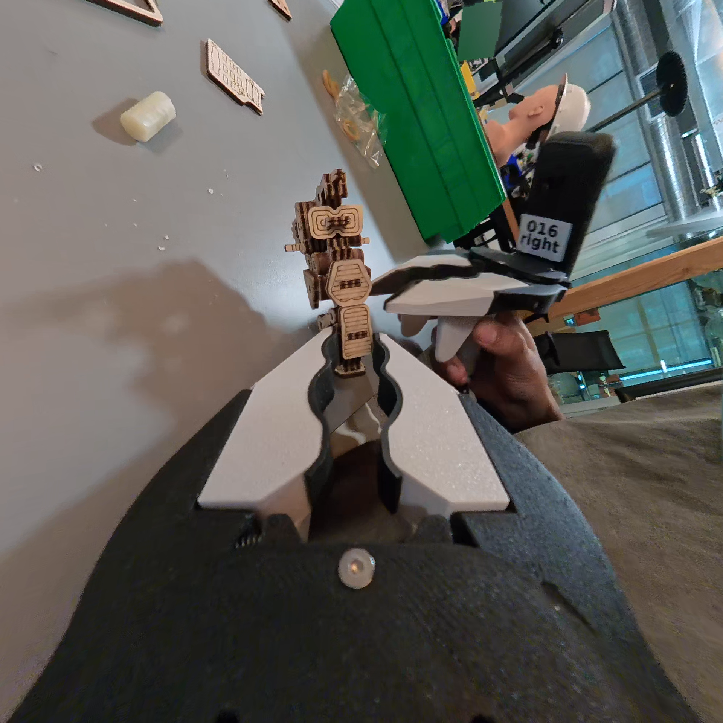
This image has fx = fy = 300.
Along the viewing direction, how far away is the spot at pixel 514,489? The camera is 6.7 centimeters from the spot at pixel 514,489.
How far does the camera sit from the spot at pixel 273,190? 18.4 centimeters or so.
Please verify whether the lens is less than 24 centimeters from the spot at pixel 233,308. (yes/no) Yes.
Tell me the depth offset from the spot at pixel 80,177 to the spot at pixel 171,35. Around 5.0 centimeters, I think.
